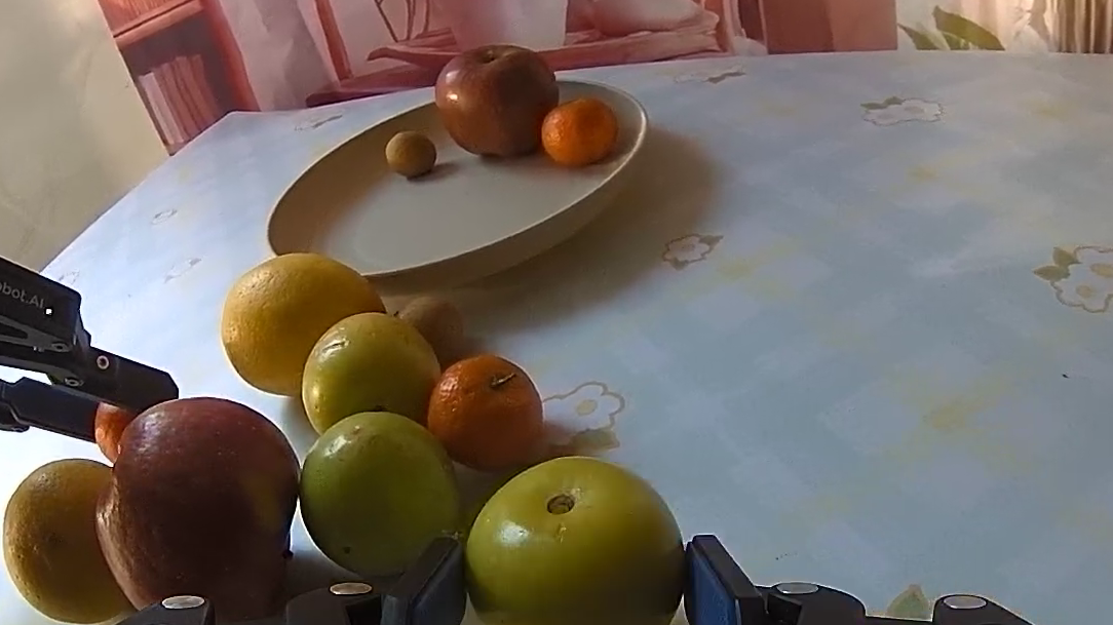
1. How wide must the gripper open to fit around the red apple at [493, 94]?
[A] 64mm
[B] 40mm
A
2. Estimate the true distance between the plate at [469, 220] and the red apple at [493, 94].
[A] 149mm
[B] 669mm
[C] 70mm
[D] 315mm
C
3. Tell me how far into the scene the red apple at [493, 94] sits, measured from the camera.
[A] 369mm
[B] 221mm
A
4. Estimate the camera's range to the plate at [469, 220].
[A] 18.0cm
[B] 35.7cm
B
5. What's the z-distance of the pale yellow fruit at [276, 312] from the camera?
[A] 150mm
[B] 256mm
B
